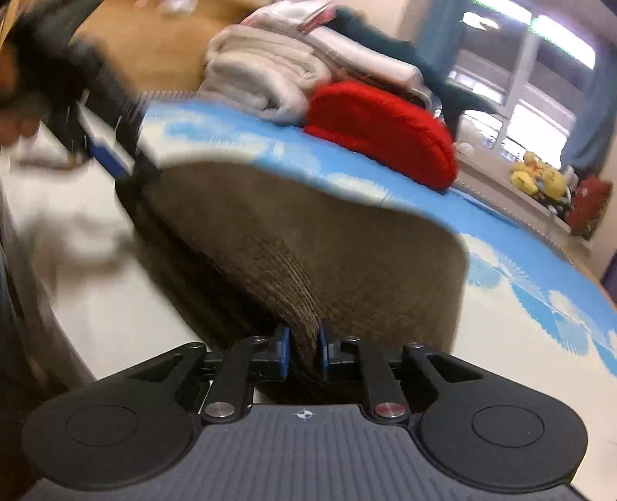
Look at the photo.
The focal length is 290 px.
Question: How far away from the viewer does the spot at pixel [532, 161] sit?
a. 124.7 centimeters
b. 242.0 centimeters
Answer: a

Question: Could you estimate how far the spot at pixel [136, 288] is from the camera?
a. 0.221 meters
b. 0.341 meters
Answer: a

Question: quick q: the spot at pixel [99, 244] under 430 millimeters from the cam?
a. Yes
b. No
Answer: a

